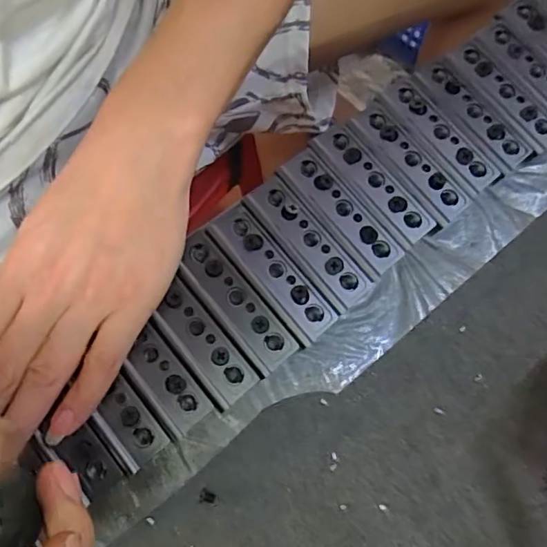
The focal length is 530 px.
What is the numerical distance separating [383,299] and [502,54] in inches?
7.42

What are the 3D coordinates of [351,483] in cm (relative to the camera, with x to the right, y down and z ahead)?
(4.2, 11.3, 28.2)

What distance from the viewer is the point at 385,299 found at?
1.026ft

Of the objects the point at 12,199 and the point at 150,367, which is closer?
the point at 150,367

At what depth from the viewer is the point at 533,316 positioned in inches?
12.43

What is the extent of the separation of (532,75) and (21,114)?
383mm

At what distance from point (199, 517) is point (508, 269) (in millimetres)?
229

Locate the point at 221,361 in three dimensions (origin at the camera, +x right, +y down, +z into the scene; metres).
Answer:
(-0.028, 0.048, 0.287)

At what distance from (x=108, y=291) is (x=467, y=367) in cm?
20.4

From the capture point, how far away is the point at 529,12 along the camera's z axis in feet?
1.176

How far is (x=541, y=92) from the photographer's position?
34.5cm

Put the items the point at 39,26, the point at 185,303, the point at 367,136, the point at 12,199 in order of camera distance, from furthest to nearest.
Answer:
1. the point at 12,199
2. the point at 39,26
3. the point at 367,136
4. the point at 185,303

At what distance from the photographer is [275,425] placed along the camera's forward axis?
28.9cm

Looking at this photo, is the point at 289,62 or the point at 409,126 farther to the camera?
the point at 289,62

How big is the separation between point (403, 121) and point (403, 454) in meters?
0.202

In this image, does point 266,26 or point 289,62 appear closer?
point 266,26

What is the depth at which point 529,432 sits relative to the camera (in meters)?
0.293

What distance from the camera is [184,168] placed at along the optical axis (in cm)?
28.3

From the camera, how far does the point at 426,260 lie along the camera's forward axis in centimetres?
32.2

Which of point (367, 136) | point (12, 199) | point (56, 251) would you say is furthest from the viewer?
point (12, 199)

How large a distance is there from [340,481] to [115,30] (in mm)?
387

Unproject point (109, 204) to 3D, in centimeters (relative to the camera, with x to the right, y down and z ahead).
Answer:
(-8.4, -3.5, 27.0)

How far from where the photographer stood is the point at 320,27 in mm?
456
